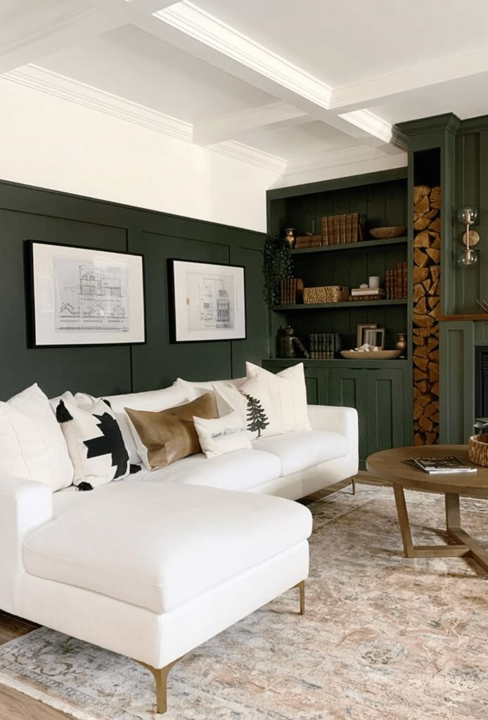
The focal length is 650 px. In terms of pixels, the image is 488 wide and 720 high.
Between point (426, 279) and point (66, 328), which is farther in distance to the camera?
point (426, 279)

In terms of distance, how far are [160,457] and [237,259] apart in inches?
103

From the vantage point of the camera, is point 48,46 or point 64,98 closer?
point 48,46

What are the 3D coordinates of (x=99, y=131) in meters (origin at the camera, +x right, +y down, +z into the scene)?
(-0.96, -1.52, 4.32)

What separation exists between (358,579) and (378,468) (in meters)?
0.53

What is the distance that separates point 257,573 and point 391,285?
3643 mm

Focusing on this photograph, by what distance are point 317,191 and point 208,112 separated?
148 cm

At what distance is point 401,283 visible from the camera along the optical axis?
5.42 m

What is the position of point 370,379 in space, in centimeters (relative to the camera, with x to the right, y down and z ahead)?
(104, 16, 537)

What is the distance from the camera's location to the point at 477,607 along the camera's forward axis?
269 cm

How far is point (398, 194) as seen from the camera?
18.6ft

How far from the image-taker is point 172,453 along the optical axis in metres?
3.48

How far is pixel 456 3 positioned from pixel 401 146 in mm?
2016

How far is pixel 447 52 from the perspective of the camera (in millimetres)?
3854

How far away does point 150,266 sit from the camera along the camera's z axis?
15.5 ft

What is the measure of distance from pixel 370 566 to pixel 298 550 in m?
0.76

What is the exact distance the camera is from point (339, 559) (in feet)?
10.7

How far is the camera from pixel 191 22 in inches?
125

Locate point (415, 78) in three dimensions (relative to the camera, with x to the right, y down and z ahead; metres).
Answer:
(1.06, -1.75, 4.06)

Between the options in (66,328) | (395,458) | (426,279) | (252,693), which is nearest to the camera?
(252,693)

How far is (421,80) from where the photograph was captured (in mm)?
4043

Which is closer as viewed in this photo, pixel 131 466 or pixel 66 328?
pixel 131 466

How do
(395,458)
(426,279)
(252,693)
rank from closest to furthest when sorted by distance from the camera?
(252,693), (395,458), (426,279)
